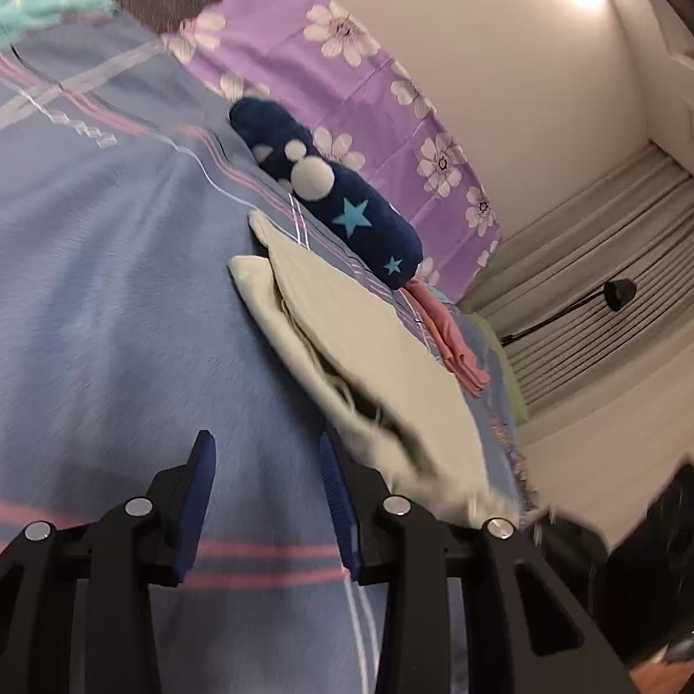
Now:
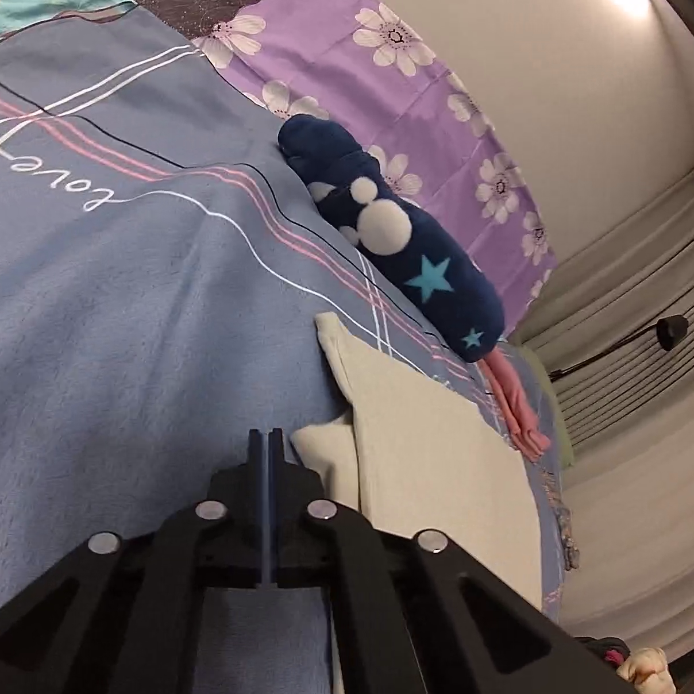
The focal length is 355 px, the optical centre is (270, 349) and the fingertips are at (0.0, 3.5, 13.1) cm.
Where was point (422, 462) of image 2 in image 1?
[329, 304]
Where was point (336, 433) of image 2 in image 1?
[257, 259]
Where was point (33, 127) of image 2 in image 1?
[61, 97]
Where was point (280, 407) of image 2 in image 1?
[220, 247]
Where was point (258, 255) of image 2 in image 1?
[209, 177]
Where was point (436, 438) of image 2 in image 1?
[345, 302]
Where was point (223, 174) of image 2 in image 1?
[187, 130]
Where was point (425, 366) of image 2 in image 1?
[344, 270]
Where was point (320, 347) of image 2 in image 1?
[249, 226]
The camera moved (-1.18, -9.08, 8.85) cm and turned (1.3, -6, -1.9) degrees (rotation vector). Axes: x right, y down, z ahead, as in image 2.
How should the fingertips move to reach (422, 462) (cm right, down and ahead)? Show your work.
Match in image 1: (329, 304)
Lens distortion: too large to triangulate
Estimated depth ~ 18.0 cm
Right of the camera ~ 8.6 cm
Down from the camera ~ 6.3 cm
From the fingertips = (right, down, depth) - fingertips = (8.6, 6.3, 18.0) - (0.0, 3.5, 13.1) = (8.6, 2.8, 4.9) cm
Between the fingers? no
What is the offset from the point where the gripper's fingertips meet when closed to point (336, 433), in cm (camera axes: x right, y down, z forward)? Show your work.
Match in image 1: (257, 259)
Lens distortion: small
With the camera's turn undone = (257, 259) rotated by (-1.3, 6, 1.9) degrees = (297, 268)
Disparity in y = 268 - 433 = -165 px
Pixels from centre = 268 - 349 = -81 px
Depth = (focal length * move down - pixels from centre * move ahead) / disparity = (355 * (-9.08) - (-81) * 8.85) / (-165) = (-3223.4 - (-716.85)) / (-165) = -2506.55 / (-165) = 15.2 cm
Right of the camera = (x - centre x) * depth / focal length = (336 - 270) * 15.2 / 355 = 2.8 cm
Down from the camera = (y - centre y) * depth / focal length = (433 - 349) * 15.2 / 355 = 3.6 cm
From the fingertips = (right, down, depth) - fingertips = (2.8, 3.6, 15.2) - (0.0, 3.5, 13.1) = (2.8, 0.1, 2.1) cm
Between the fingers? no
